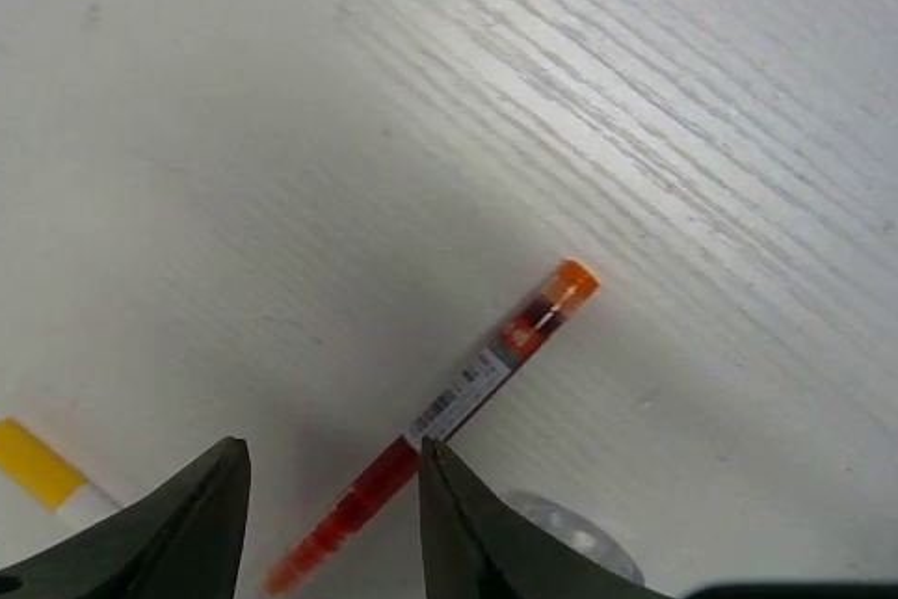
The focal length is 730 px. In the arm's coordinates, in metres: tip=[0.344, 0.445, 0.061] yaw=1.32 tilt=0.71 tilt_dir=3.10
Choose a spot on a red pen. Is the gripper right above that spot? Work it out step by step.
Red pen: pixel (571, 283)
Going straight down, the gripper lands at: (369, 407)
Error right in the image ~ 0.049 m
Error up in the image ~ 0.034 m
Image right, in the arm's axes = (cos(yaw), sin(yaw)) = (cos(1.32), sin(1.32)) = (0.248, 0.969)
Image up, in the arm's axes = (-sin(yaw), cos(yaw)) = (-0.969, 0.248)
Move = error right * image right + error up * image up = 0.049 * (0.248, 0.969) + 0.034 * (-0.969, 0.248) = (-0.021, 0.056) m
Target = tip + move = (0.344, 0.445) + (-0.021, 0.056) = (0.323, 0.501) m
Distance to move = sqrt((-0.021)**2 + 0.056**2) = 0.060 m
Lined up (within 0.02 m)? 0.060 >= 0.02, so no
